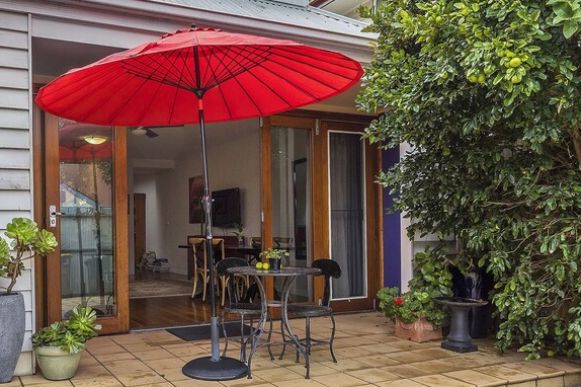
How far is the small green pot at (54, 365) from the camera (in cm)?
358.0
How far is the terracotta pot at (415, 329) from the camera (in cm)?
472.7
